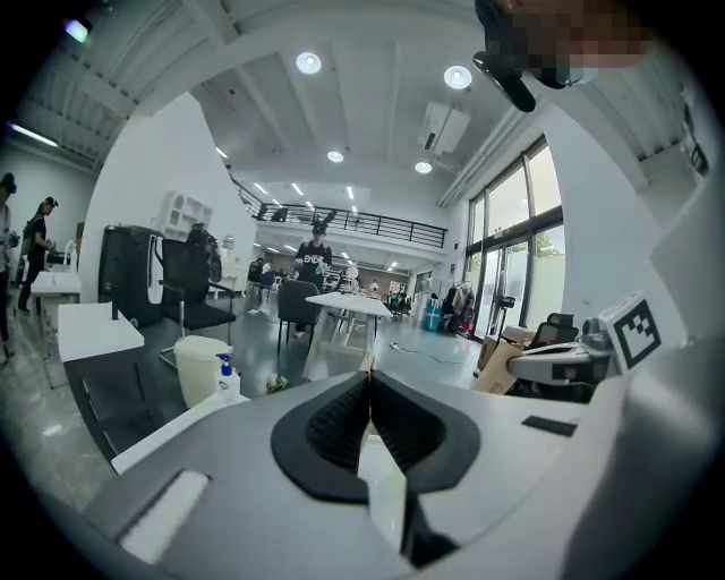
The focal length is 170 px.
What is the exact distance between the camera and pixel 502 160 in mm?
2862

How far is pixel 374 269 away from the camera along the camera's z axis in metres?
6.707

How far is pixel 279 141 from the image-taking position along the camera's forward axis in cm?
460.7

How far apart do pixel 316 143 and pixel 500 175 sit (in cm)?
595.7

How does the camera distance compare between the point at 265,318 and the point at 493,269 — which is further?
the point at 493,269

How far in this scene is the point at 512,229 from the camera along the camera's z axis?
2865 mm

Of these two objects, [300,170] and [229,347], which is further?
[300,170]

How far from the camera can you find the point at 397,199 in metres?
5.987

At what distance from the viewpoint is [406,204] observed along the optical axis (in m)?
5.970

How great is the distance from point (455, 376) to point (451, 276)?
12.954 feet

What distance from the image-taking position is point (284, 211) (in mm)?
6338

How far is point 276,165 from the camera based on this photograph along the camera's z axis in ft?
18.190

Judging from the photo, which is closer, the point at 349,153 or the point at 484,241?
the point at 484,241

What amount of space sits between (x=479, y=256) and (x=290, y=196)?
745.5cm

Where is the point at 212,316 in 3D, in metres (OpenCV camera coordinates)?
(-1.188, 0.224, 1.067)

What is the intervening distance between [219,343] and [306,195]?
283.33 inches

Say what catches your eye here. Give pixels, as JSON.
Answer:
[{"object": "white bin", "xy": [203, 369]}]

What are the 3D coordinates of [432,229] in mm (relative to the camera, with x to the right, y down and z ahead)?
(2497, -2182, 5937)
